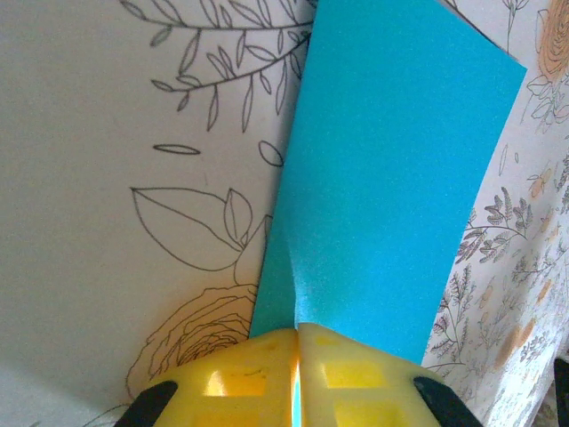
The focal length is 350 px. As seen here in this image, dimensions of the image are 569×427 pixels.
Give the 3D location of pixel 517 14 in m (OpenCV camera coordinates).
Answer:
(0.073, -0.063, 0.109)

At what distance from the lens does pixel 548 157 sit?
173mm

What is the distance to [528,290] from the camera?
0.777ft

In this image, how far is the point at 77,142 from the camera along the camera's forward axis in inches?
1.90

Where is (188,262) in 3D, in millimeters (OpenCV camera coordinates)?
(-19, 9, 65)

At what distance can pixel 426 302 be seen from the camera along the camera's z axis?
0.447ft

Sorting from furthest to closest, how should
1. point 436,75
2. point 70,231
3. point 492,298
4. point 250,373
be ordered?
point 492,298
point 436,75
point 250,373
point 70,231

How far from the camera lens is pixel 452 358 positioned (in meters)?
0.183

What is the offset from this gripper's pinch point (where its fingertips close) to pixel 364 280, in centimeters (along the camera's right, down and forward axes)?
(2.1, -1.4, 1.1)

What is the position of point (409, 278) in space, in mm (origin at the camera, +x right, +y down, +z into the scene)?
(43, 23, 121)

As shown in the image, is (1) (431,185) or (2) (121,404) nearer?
(2) (121,404)

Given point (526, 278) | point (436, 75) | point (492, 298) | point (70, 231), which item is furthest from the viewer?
point (526, 278)

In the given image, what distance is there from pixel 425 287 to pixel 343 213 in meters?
0.064

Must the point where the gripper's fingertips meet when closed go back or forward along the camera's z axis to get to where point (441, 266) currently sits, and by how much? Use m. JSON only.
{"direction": "forward", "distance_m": 0.040}

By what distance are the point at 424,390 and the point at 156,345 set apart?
5.0cm

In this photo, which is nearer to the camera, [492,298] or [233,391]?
[233,391]

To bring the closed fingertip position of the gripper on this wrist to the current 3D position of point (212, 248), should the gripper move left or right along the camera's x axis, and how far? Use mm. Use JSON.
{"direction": "left", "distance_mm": 16}

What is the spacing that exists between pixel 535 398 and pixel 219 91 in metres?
0.585

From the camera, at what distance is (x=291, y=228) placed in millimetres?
79

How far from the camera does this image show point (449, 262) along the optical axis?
137 mm

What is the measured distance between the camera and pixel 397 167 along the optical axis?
96mm

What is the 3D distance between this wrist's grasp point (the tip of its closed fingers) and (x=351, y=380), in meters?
0.024

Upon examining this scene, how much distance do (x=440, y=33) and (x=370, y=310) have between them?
82 millimetres

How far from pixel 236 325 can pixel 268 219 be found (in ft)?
0.084

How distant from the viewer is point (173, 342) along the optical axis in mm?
69

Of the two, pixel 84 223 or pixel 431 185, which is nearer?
pixel 84 223

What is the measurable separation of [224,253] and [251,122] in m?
0.026
